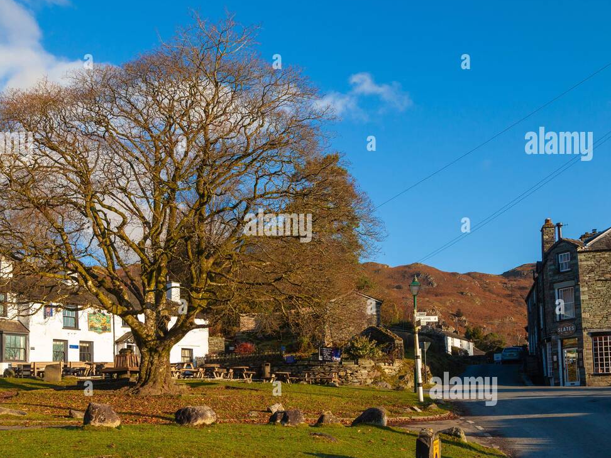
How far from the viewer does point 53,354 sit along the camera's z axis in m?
46.5

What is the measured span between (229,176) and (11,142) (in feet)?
24.4

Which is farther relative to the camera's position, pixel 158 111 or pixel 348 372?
pixel 348 372

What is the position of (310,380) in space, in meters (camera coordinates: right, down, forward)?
(0.31, 8.90, 39.45)

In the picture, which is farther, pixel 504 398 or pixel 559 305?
pixel 559 305

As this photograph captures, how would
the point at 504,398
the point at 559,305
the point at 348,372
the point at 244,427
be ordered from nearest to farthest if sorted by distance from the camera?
the point at 244,427 < the point at 504,398 < the point at 348,372 < the point at 559,305

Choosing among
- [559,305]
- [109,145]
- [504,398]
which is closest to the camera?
[109,145]

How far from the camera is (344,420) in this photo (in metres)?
20.6

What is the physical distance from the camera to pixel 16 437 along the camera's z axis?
12.8 m

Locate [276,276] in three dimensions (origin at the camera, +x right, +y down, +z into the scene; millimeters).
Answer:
(-1091, 1776, 25036)

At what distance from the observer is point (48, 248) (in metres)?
22.9

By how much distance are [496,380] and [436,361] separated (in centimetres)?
1117

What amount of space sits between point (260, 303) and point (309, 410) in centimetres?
443

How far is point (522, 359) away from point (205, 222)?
49.5 meters

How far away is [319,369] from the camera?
39839 mm

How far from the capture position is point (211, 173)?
24070 mm

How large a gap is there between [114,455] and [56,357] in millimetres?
38711

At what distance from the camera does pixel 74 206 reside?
23391mm

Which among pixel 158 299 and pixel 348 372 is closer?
pixel 158 299

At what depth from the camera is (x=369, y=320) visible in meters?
64.5

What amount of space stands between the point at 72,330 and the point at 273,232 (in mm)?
28769

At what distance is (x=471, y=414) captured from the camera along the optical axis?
26.0 metres

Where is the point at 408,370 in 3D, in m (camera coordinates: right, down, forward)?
(6.53, 8.99, 42.74)
